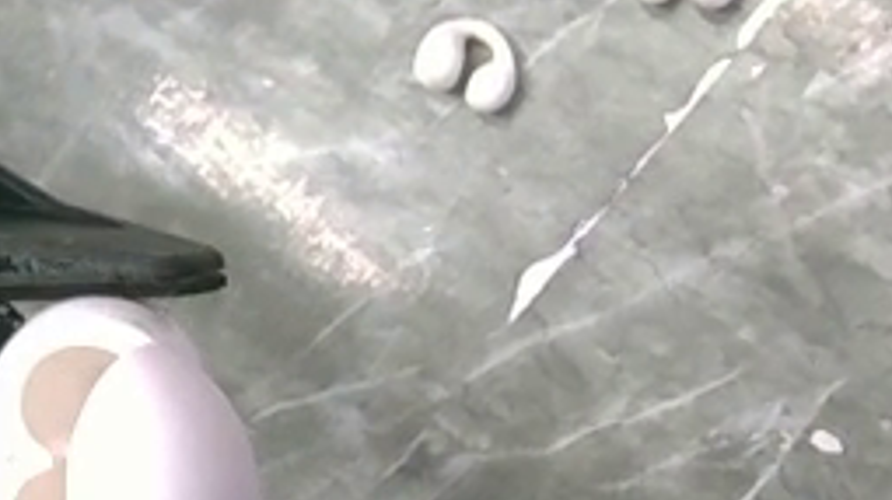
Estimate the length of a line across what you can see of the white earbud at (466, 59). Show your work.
Physical span: about 3.0 cm
Opposite edges: (421, 38), (520, 84)
Span in the image = sqrt((520 - 421)^2 + (84 - 38)^2) = 109 px
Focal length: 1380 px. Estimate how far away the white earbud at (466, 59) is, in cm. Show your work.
Depth = focal length * physical span / span in the image = 1380 * 3.0 / 109 = 38.0 cm
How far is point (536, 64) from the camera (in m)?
0.370
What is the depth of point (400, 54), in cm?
38.1
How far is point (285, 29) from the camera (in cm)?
39.2
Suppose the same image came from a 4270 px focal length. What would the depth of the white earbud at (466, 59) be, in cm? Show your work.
Depth = focal length * physical span / span in the image = 4270 * 3.0 / 109 = 117.5 cm
